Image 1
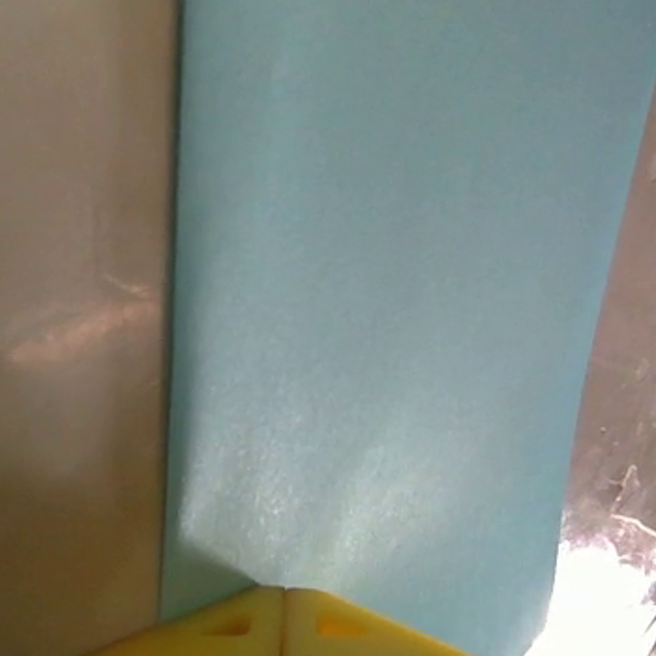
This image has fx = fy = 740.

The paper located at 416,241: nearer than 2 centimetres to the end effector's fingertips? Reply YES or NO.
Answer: NO
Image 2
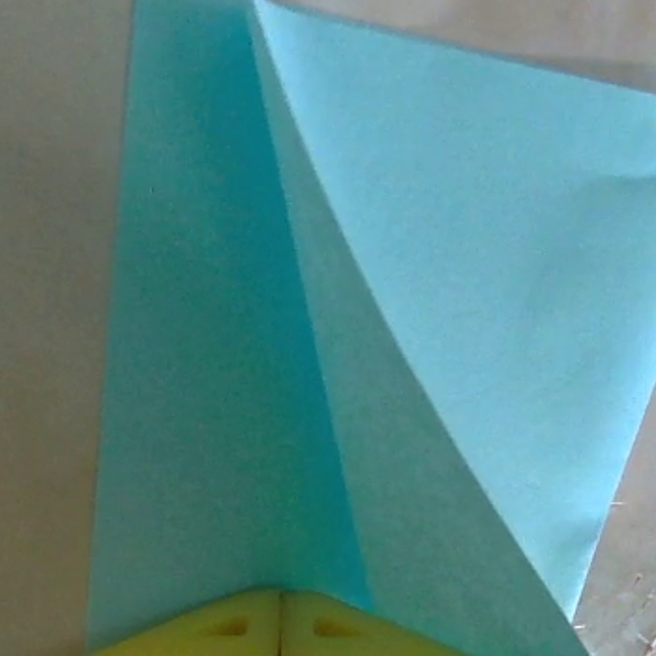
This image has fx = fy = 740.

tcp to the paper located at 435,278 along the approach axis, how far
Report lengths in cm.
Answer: 1.4 centimetres
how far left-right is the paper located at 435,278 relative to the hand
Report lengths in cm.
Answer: right by 1.8 centimetres
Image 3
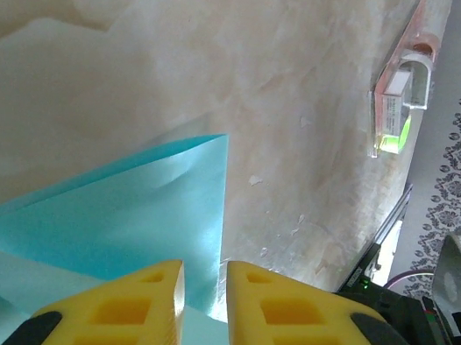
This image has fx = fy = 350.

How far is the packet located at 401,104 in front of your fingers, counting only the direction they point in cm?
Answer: 21.6 centimetres
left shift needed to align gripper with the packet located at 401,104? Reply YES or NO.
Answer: NO
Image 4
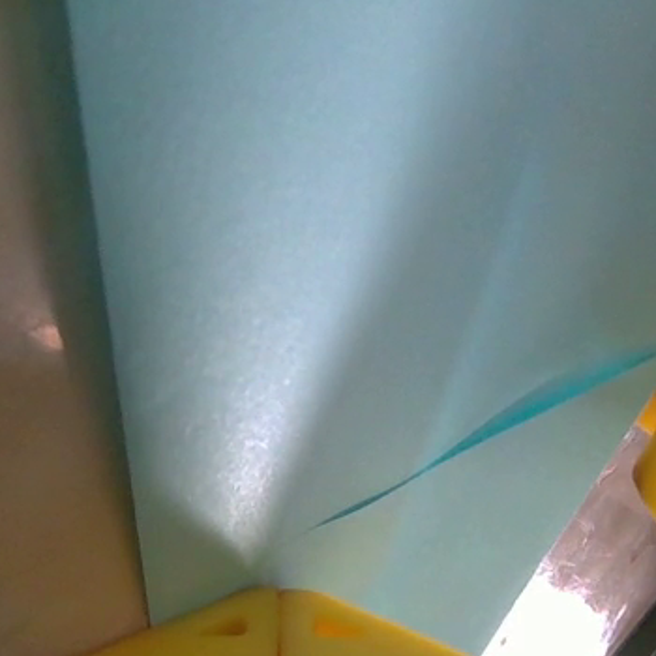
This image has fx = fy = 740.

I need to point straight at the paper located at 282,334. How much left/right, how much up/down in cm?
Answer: right by 0.0 centimetres; up by 4.2 centimetres
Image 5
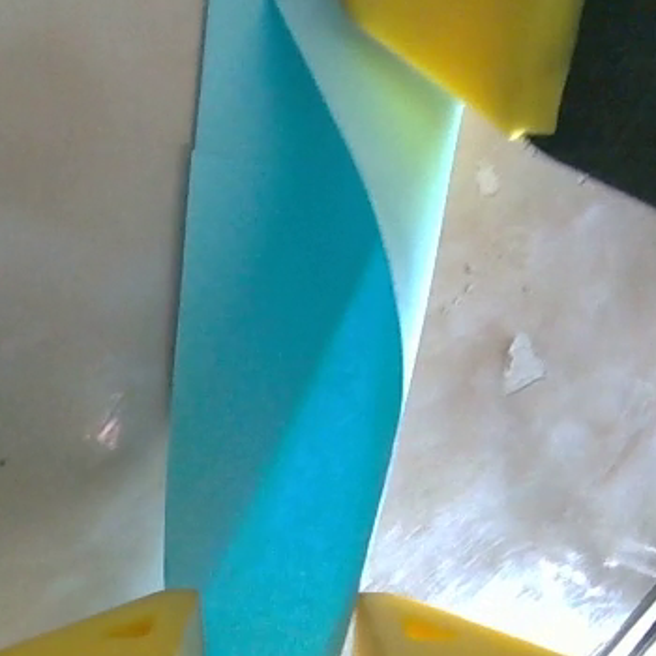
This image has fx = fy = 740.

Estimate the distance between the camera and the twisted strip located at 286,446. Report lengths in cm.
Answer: 9.8 centimetres
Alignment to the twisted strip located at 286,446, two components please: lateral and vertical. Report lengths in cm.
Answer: right by 0.1 centimetres; up by 1.8 centimetres
